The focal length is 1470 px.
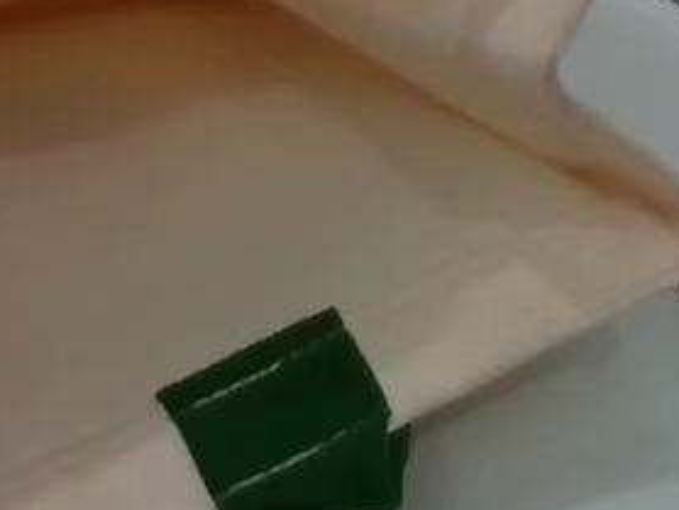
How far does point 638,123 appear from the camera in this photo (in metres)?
0.38

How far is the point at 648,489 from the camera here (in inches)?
11.68

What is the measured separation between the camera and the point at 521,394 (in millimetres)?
321

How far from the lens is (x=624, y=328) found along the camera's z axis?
33.2 centimetres

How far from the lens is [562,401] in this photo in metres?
0.32

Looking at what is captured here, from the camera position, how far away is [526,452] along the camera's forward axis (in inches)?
12.08

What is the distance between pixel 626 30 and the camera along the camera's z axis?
16.23 inches

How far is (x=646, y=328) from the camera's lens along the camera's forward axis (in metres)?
0.33
